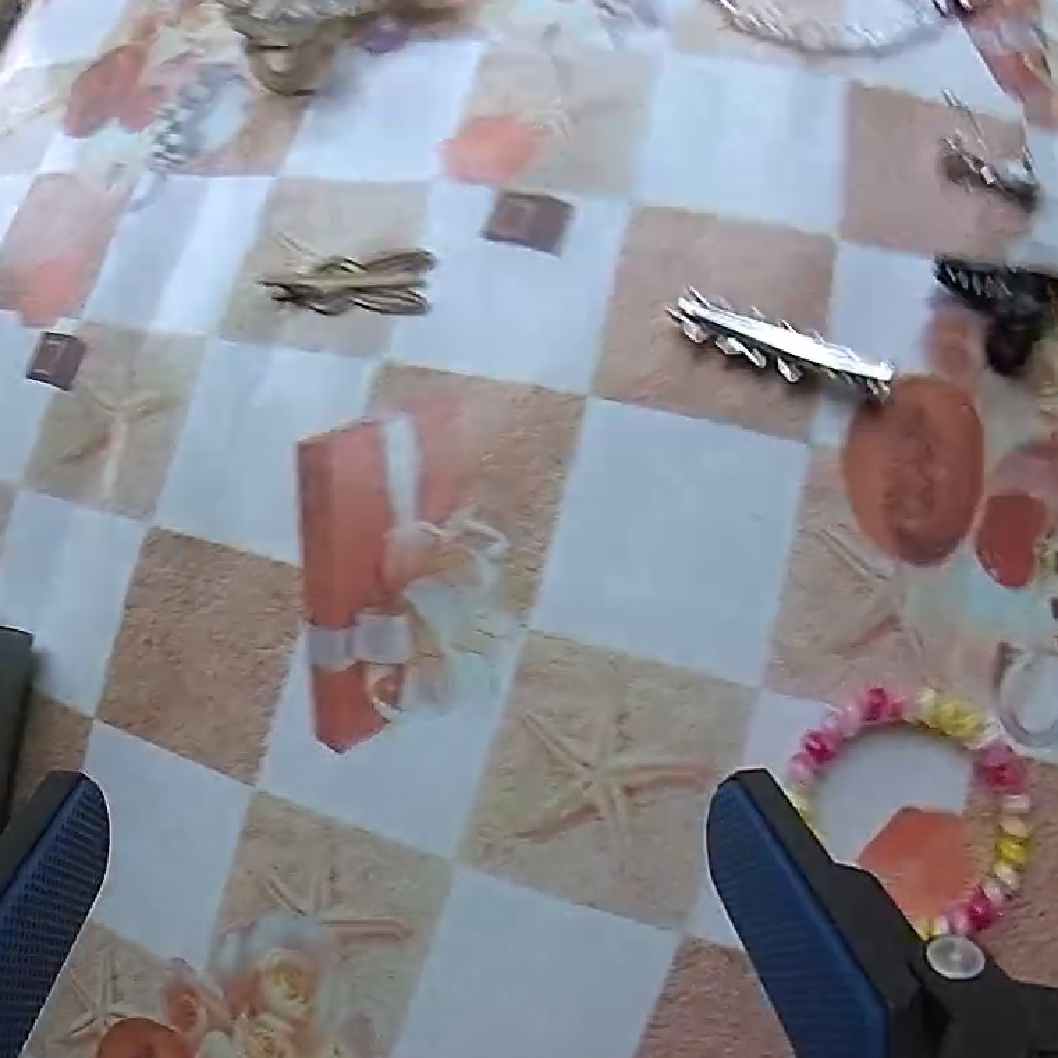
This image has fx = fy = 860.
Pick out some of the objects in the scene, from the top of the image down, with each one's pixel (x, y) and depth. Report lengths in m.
silver hair clip: [968, 159], 0.204 m
gold hair clip: [386, 281], 0.260 m
silver hair clip: [798, 357], 0.208 m
pink yellow beaded bracelet: [997, 767], 0.174 m

